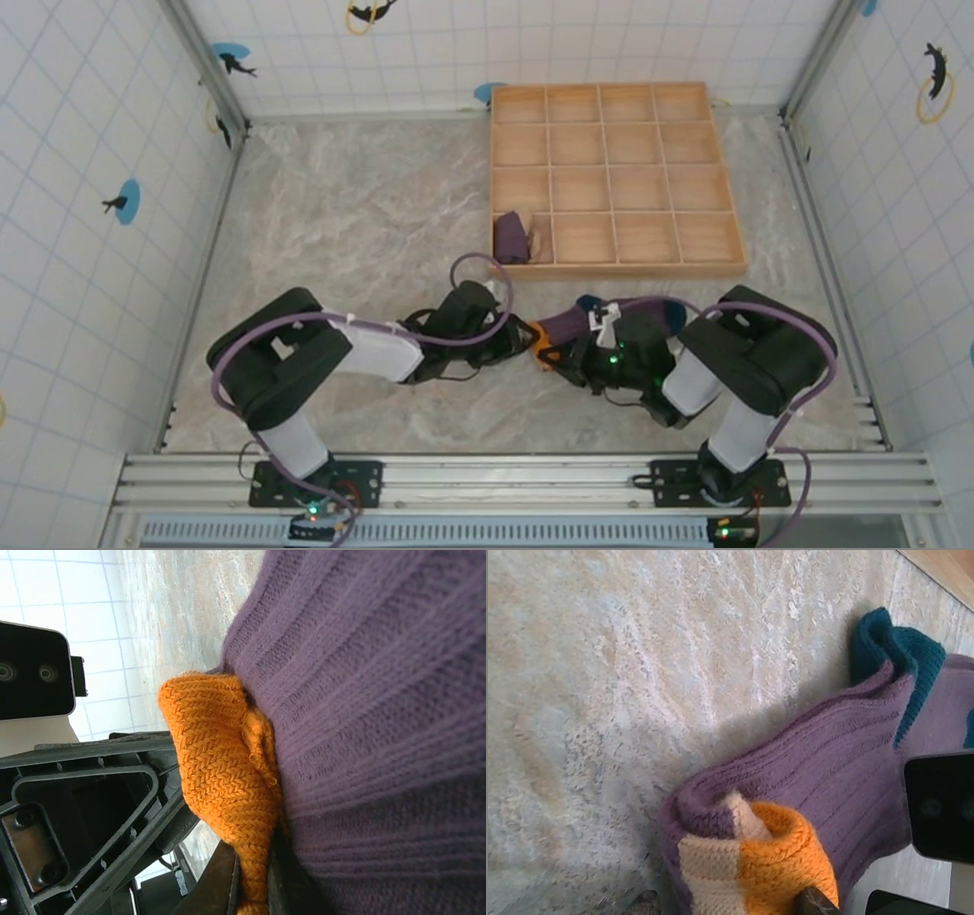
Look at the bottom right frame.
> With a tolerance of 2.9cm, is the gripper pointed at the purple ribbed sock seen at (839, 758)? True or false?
false
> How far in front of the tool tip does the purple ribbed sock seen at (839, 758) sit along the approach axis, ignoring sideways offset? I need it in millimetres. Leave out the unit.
54
